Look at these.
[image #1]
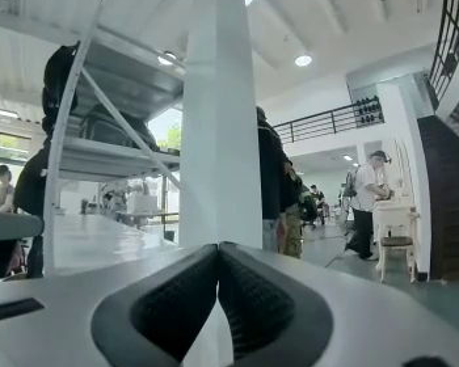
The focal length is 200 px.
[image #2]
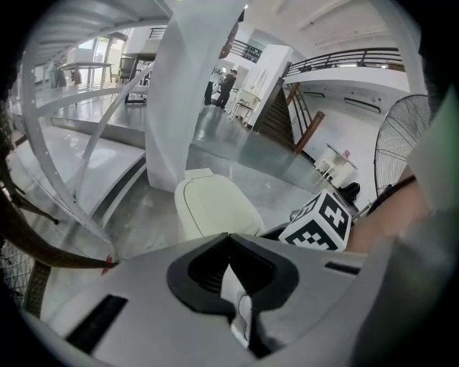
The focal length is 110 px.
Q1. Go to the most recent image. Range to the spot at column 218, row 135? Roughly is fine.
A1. 4 ft from the camera.

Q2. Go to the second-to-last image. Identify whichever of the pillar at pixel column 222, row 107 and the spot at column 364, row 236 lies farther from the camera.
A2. Looks like the spot at column 364, row 236.

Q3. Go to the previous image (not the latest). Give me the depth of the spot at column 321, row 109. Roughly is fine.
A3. 19 ft from the camera.

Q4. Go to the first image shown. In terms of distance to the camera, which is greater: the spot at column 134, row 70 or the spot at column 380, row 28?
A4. The spot at column 380, row 28 is more distant.

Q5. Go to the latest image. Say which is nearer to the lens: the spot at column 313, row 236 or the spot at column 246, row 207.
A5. Looks like the spot at column 313, row 236.

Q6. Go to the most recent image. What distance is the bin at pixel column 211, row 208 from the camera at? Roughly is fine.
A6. Close to 1 ft.

